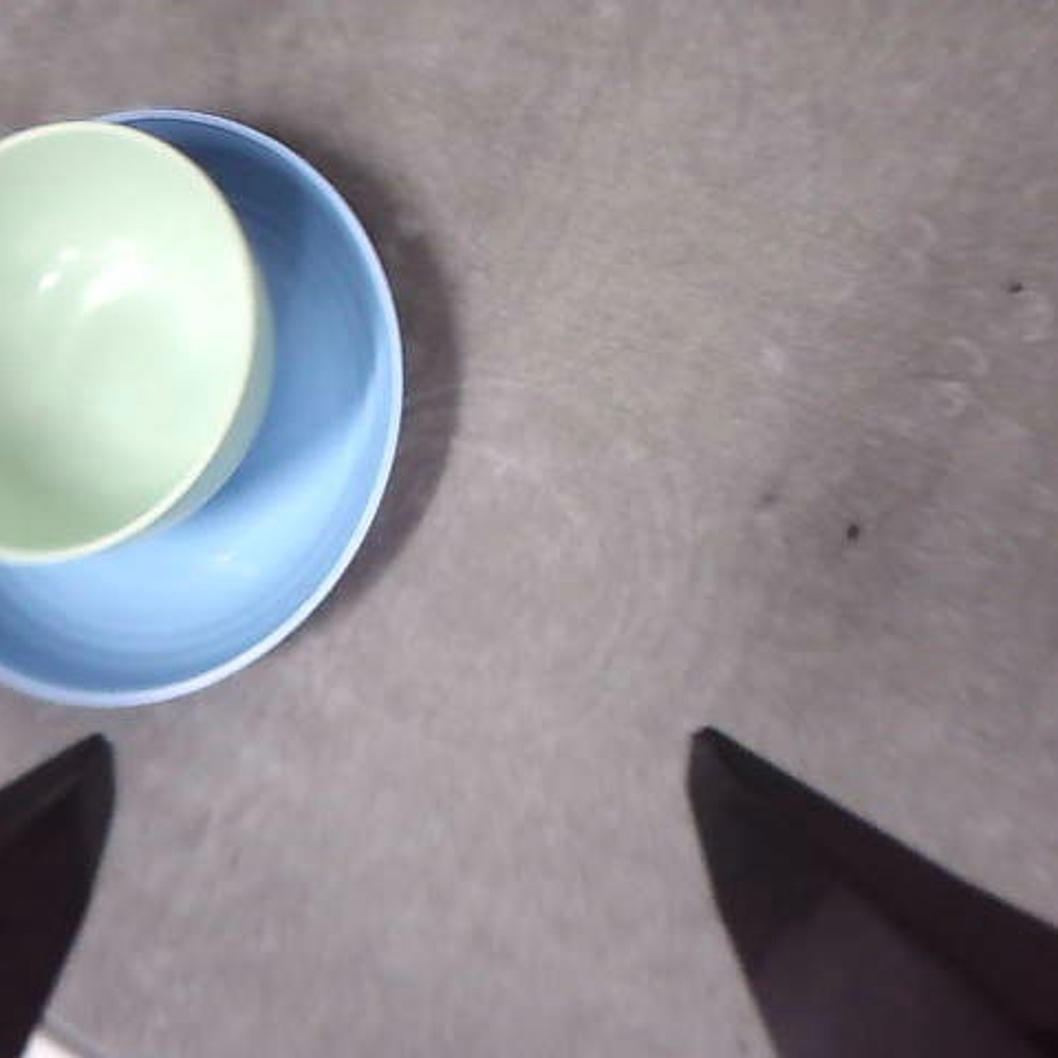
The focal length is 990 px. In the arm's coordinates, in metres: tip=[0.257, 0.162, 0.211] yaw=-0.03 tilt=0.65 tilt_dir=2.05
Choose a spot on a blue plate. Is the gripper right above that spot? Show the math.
Blue plate: at (159, 616)
Spot straight below the gripper: (615, 739)
Error right in the image: about -0.147 m
Error up in the image: about 0.038 m
Image right, in the arm's axes = (cos(yaw), sin(yaw)) = (cos(-0.03), sin(-0.03)) = (1.000, -0.030)
Image up, in the arm's axes = (-sin(yaw), cos(yaw)) = (0.030, 1.000)
Move = error right * image right + error up * image up = -0.147 * (1.000, -0.030) + 0.038 * (0.030, 1.000) = (-0.146, 0.042) m
Goal = tip + move = (0.257, 0.162) + (-0.146, 0.042) = (0.111, 0.204) m
Distance to move = sqrt((-0.146)^2 + 0.042^2) = 0.152 m
Lined up (within 0.02 m)? 0.152 >= 0.02, so no
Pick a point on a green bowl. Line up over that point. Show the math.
Green bowl: at (67, 325)
Spot straight below the gripper: (615, 739)
Error right in the image: about -0.182 m
Error up in the image: about 0.140 m
Image right, in the arm's axes = (cos(yaw), sin(yaw)) = (cos(-0.03), sin(-0.03)) = (1.000, -0.030)
Image up, in the arm's axes = (-sin(yaw), cos(yaw)) = (0.030, 1.000)
Move = error right * image right + error up * image up = -0.182 * (1.000, -0.030) + 0.140 * (0.030, 1.000) = (-0.178, 0.145) m
Goal = tip + move = (0.257, 0.162) + (-0.178, 0.145) = (0.079, 0.307) m
Distance to move = sqrt((-0.178)^2 + 0.145^2) = 0.230 m
Lined up before moving (within 0.02 m)? 0.230 >= 0.02, so no
